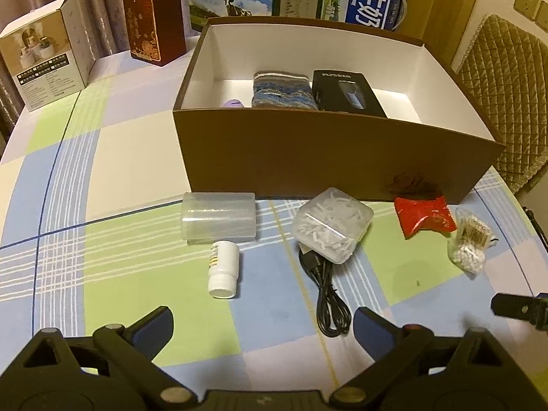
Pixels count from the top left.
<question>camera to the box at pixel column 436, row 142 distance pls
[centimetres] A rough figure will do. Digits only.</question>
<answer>24</answer>
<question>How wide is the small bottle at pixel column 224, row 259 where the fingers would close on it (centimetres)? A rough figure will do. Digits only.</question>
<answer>3</answer>
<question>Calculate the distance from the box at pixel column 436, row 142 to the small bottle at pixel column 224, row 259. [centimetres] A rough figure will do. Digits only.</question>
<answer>23</answer>
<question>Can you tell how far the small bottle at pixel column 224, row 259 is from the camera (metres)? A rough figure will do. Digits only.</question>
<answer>0.26</answer>
